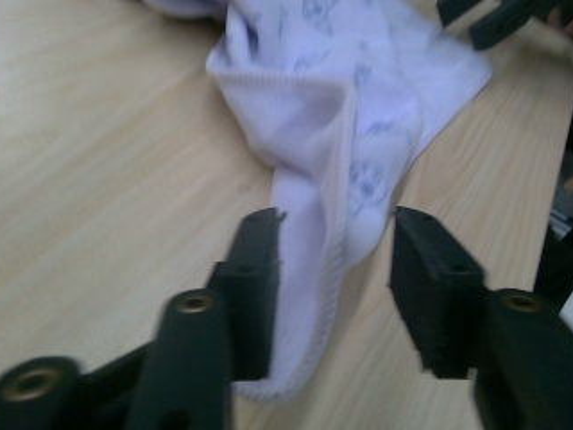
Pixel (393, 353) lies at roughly 167 mm from the camera.
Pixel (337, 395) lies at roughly 152 mm from the camera.
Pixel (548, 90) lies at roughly 327 mm from the camera.
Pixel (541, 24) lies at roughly 402 mm from the camera.
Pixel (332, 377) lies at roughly 156 mm from the camera.
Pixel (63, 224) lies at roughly 166 mm from the camera.
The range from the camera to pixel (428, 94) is 277 mm.
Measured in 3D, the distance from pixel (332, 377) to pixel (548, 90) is 321 mm.
